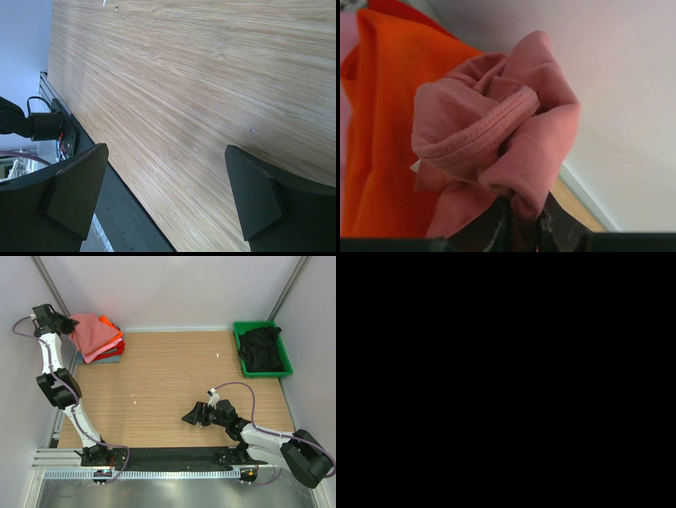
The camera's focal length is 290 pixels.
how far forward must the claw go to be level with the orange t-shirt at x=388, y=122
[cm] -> 6.1
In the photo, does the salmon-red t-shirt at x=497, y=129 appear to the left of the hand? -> yes
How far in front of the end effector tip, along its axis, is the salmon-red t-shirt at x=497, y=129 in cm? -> 0.7
